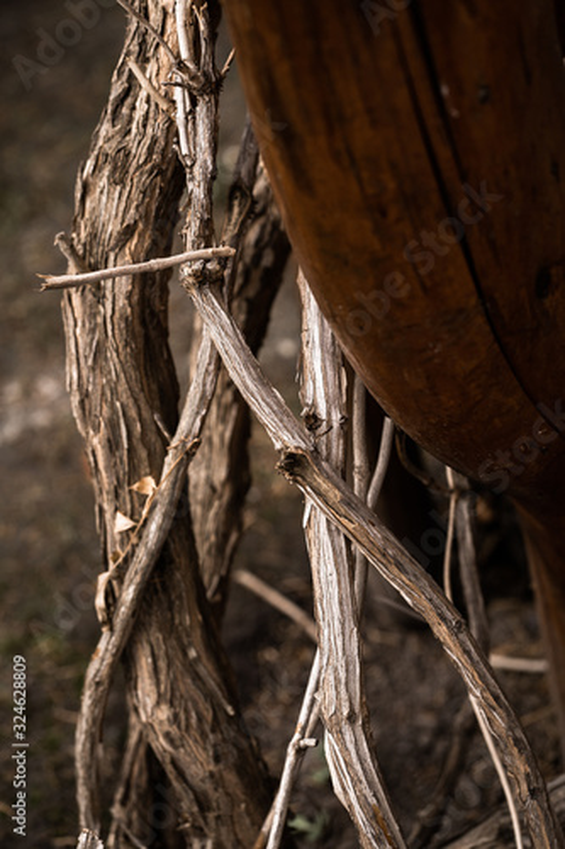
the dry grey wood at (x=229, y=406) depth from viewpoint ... 44.5 inches
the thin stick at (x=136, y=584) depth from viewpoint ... 36.5 inches
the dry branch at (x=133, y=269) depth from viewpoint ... 32.0 inches
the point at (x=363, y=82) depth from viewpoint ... 25.4 inches
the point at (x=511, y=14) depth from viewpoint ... 25.6 inches
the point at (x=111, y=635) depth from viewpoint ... 37.2 inches
